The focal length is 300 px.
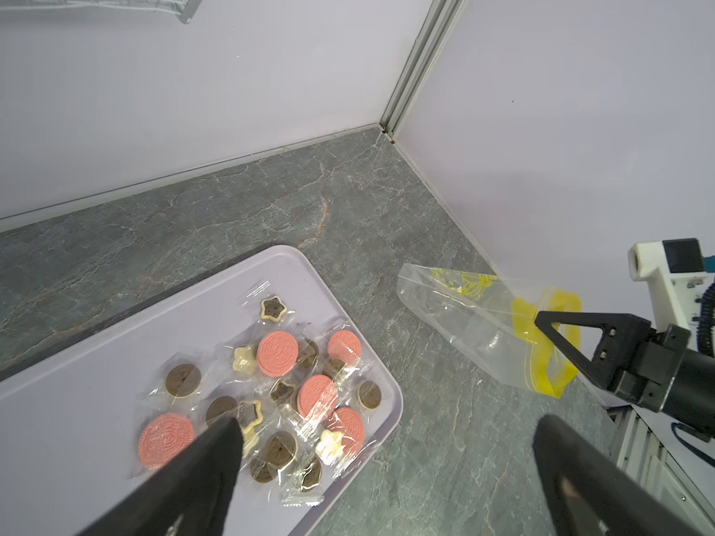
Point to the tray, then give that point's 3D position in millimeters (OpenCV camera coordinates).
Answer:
(66,394), at (-263, 107, 298)

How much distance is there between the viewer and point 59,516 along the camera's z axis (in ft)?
0.871

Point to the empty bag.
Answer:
(459,311)

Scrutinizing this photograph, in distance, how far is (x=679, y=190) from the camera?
365mm

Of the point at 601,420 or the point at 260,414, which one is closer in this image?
the point at 260,414

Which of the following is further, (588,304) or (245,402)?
(588,304)

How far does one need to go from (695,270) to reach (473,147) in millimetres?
402

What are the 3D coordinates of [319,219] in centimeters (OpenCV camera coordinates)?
(-5.7, -7.1, 47.7)

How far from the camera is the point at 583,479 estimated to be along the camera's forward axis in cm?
7.0

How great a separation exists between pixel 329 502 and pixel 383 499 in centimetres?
6.3

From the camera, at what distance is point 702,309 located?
217mm

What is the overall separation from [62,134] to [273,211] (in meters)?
0.221

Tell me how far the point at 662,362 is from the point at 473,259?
0.366 metres

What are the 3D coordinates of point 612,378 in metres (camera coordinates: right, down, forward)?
(0.202, 0.082, 0.223)

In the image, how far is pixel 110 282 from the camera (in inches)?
13.83

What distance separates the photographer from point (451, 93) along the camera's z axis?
21.63 inches

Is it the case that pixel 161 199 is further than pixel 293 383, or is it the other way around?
pixel 161 199

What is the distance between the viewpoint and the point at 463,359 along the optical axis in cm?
45.3

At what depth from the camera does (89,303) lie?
33.8cm
